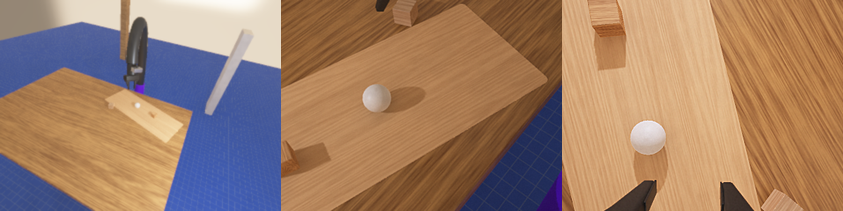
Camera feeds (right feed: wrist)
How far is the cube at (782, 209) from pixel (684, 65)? Approximately 21.9 cm.
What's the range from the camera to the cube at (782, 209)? Approximately 26.4 cm.
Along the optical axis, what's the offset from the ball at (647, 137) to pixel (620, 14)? Approximately 4.4 cm.
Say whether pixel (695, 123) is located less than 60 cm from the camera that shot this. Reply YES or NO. YES.
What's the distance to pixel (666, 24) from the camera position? Approximately 31.5 cm.
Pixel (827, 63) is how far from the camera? Approximately 33.4 cm.
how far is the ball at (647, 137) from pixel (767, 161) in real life Approximately 16.1 cm.
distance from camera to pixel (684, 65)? Approximately 30.9 cm.
